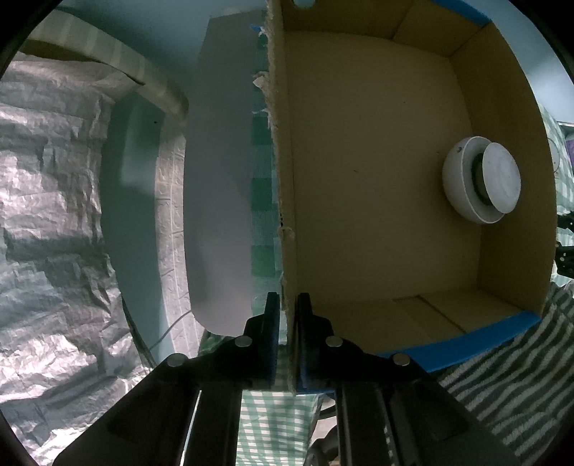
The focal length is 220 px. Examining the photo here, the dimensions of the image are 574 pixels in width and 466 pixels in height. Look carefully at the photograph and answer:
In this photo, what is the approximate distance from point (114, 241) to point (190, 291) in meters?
0.292

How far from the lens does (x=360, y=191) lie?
18.0 cm

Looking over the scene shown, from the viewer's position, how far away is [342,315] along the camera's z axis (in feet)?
0.576

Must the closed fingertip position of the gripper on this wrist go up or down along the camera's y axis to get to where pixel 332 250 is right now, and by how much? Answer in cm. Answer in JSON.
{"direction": "up", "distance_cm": 2.7}

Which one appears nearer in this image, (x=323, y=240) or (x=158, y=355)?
(x=323, y=240)

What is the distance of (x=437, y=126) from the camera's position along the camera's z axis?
0.167 m

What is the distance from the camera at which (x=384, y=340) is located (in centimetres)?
13.6

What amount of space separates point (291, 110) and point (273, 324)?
0.175 meters

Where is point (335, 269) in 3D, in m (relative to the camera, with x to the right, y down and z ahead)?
(0.044, 0.025, 0.190)

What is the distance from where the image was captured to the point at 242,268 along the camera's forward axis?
7.81 inches

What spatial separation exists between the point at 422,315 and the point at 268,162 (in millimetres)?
191

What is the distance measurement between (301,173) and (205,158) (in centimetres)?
9.2

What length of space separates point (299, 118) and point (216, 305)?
19.4 cm

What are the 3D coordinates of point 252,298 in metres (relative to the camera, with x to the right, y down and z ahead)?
(-0.031, 0.054, 0.201)

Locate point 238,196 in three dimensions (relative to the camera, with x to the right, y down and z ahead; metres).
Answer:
(-0.041, -0.040, 0.190)

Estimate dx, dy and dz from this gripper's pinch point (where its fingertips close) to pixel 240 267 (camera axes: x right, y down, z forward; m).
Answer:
(-0.041, -0.011, 0.068)

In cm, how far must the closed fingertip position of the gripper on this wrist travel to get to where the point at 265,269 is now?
6.9

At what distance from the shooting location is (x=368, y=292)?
7.51 inches

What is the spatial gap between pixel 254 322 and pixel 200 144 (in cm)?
17.3

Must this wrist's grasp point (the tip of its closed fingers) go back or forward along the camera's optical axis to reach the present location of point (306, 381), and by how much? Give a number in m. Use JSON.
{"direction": "back", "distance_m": 0.066}

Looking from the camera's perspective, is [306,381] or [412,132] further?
[412,132]

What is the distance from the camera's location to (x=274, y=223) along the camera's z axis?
0.191 meters

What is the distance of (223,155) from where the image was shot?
186 mm

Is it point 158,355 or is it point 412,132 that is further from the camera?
point 158,355

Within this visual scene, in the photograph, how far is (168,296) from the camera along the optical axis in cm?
54.4

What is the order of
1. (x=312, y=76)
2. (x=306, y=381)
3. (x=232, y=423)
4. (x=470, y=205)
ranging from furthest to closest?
(x=312, y=76), (x=470, y=205), (x=306, y=381), (x=232, y=423)

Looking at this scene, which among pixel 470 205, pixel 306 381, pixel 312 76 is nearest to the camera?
pixel 306 381
